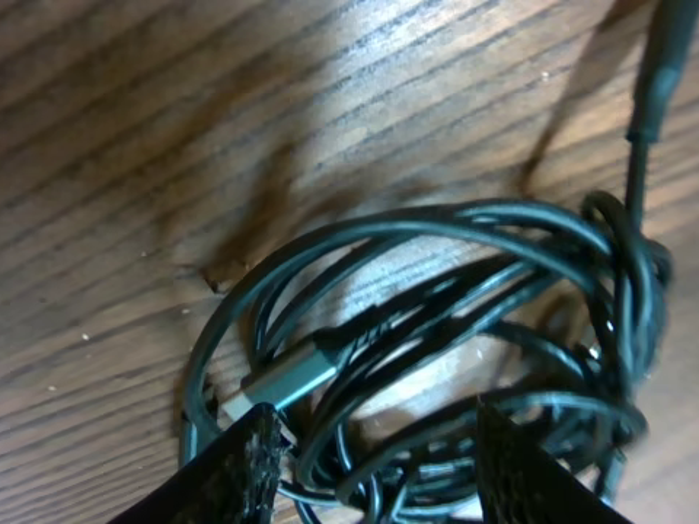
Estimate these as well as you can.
[request] If you measured straight from pixel <70, 29> to pixel <653, 60> with a ruler, what would you get (inches)? Digits only.
[reply] 5.1
[request] If you measured straight from pixel <290, 197> to pixel <373, 211> with a ruler, what would you get (inches)? Digits only.
[reply] 0.9
[request] If you measured straight from pixel <559, 258> to pixel <270, 235> with a ruler, what would you get (inches)? Digits only.
[reply] 3.0
[request] At what distance from the camera does pixel <373, 211> appear (inches)? Digits only.
[reply] 4.9
[request] Camera distance of pixel <559, 258> (inches)? Digits only.
[reply] 4.7
[request] is pixel <270, 235> more distant from the lens than pixel <229, 433>
Reply YES or NO.
[reply] YES
[request] Is pixel <653, 60> more than 7 inches from where the picture was taken? Reply YES or NO.
[reply] NO
